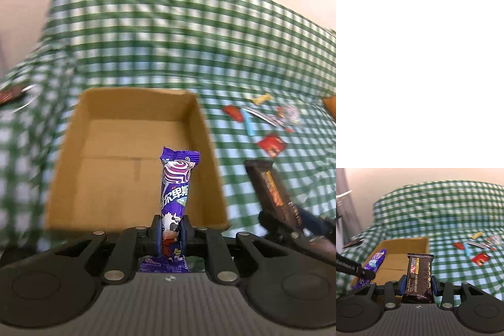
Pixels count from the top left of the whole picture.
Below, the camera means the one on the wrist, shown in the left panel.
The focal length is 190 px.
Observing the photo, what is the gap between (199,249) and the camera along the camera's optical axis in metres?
0.09

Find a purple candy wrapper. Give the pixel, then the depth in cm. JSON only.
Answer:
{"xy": [176, 191], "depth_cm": 15.2}

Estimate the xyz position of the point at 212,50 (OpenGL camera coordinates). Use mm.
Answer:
(168, 452, -625)

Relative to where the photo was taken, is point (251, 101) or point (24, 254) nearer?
point (24, 254)

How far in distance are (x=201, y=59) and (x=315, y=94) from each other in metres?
0.68

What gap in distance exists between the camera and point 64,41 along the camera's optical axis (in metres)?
0.50

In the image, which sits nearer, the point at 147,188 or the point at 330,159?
the point at 147,188

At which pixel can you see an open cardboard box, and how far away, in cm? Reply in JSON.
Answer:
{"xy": [115, 144], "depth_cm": 45.9}

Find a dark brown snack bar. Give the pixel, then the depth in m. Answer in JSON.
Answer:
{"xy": [267, 186], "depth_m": 0.186}

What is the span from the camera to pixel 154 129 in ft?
1.66

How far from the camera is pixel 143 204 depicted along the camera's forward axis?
0.38 metres

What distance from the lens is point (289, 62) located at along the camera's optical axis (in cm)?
65.4

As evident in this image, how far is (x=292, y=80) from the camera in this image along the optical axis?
2.346ft

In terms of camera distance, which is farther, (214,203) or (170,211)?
(214,203)

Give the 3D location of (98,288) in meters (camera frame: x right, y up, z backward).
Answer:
(-0.023, -0.039, -0.051)

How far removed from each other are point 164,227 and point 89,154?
1.173 ft

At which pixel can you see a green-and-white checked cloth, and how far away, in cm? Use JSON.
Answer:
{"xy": [176, 52], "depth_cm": 62.2}

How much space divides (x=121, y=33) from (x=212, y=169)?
574mm

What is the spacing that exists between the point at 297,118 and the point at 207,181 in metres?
0.62

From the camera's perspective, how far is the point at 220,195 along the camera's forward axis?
0.31 m

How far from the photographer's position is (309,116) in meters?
0.70
